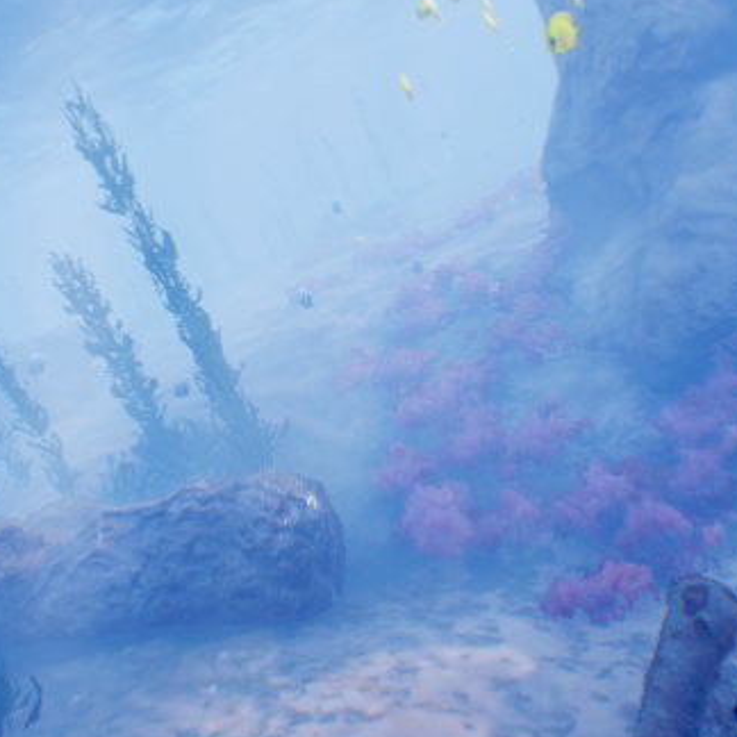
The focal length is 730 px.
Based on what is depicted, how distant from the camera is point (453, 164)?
5850 centimetres

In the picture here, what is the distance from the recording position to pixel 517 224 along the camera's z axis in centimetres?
2358

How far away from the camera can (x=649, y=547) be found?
1099cm

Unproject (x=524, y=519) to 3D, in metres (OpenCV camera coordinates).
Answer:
(2.41, 2.36, 12.25)

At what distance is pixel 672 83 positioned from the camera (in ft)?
43.9

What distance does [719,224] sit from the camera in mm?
12365

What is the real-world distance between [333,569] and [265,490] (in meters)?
1.57

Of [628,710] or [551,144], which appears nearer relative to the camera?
[628,710]

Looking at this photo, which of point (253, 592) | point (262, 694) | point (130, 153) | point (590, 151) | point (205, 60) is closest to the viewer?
point (262, 694)

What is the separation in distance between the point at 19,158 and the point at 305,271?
21145mm

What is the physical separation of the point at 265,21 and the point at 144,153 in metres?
31.8

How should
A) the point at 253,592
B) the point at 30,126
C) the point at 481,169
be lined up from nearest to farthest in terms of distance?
1. the point at 253,592
2. the point at 30,126
3. the point at 481,169

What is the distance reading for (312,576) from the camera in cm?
1042

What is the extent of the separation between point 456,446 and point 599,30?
802 centimetres

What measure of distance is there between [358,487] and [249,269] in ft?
130

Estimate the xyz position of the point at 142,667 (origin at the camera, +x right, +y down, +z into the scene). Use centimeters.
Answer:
(-287, 369, 916)

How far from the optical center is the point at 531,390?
1516 centimetres

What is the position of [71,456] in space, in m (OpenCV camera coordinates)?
(-8.67, 2.48, 20.55)

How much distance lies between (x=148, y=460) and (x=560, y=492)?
983cm

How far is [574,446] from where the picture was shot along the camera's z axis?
1350cm

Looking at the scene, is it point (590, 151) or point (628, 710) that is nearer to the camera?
point (628, 710)

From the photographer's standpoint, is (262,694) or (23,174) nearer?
(262,694)

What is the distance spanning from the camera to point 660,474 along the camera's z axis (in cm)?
1190
